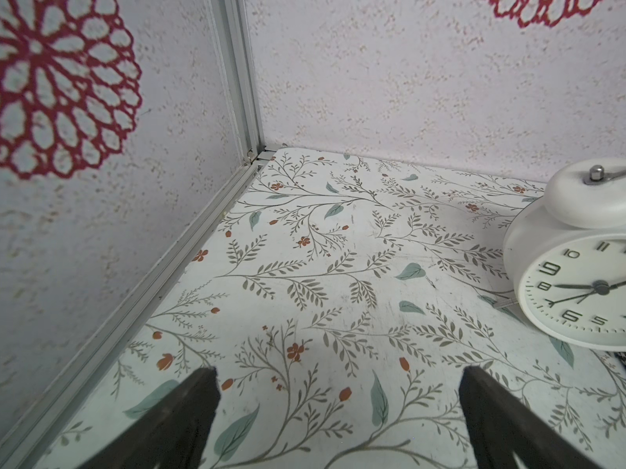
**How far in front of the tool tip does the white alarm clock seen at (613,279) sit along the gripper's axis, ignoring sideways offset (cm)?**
about 7.9 centimeters

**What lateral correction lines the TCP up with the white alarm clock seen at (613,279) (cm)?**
right by 17.8 centimeters

